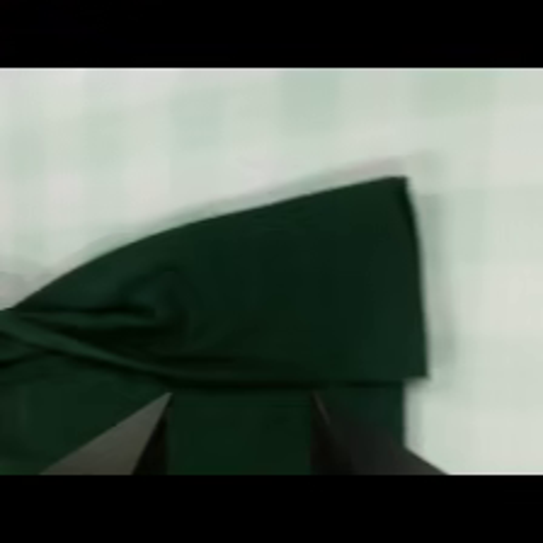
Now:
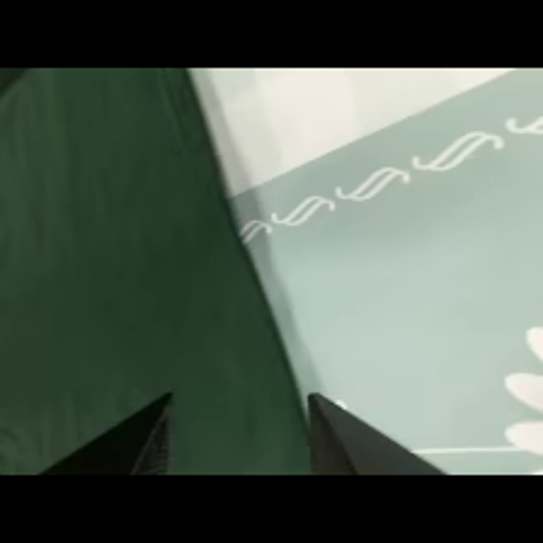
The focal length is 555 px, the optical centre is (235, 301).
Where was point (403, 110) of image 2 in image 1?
out of view
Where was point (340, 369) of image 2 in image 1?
out of view
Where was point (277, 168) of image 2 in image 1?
out of view
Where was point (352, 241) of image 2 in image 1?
out of view
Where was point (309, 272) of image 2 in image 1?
out of view
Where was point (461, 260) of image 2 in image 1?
out of view
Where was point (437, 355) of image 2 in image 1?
out of view
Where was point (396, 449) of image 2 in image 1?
on the gripper
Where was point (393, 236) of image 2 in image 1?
out of view
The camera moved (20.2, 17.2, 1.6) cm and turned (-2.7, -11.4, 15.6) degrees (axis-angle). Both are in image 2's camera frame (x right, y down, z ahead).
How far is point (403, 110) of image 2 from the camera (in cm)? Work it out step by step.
In image 1: out of view, so can't triangulate
Estimated depth: about 22.5 cm
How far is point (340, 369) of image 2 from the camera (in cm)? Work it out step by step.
In image 1: out of view, so can't triangulate
Estimated depth: about 27.4 cm
